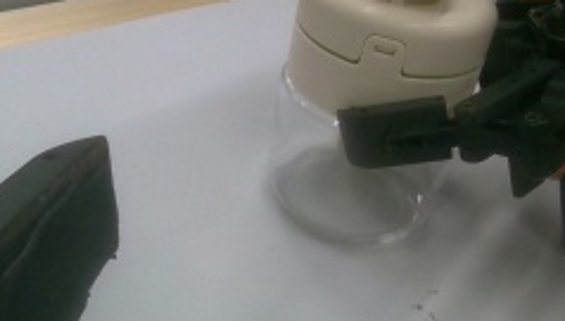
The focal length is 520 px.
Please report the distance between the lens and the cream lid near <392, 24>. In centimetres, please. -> About 17.2 cm.
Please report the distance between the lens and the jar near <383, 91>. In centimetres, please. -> About 18.3 cm.
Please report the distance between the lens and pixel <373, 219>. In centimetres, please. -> About 22.7 cm.
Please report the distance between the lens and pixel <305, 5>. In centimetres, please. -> About 19.2 cm.
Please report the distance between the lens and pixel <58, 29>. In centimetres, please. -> About 40.6 cm.
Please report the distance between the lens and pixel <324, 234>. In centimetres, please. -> About 23.7 cm.
